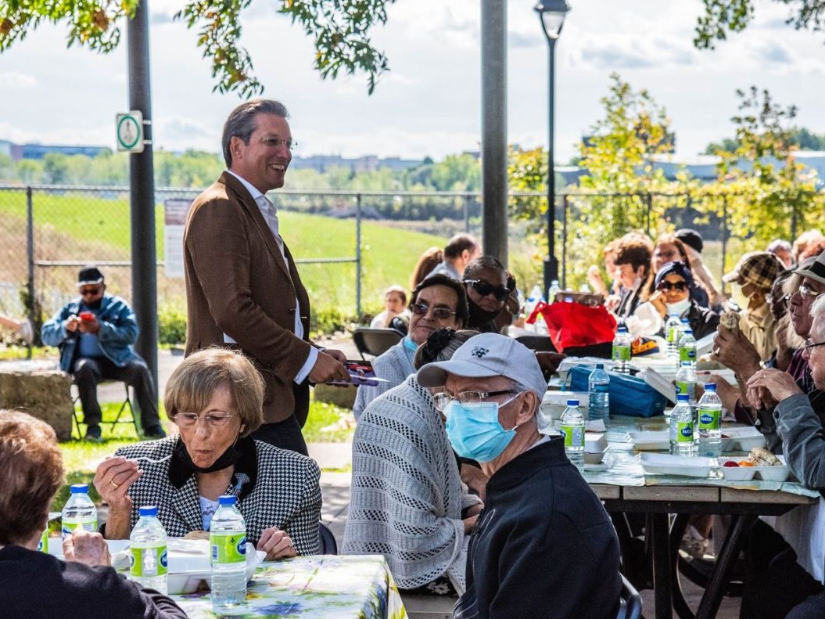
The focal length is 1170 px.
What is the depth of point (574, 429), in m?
4.496
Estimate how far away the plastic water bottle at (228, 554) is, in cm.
296.3
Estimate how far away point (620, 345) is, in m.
7.414
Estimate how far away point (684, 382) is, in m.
5.648
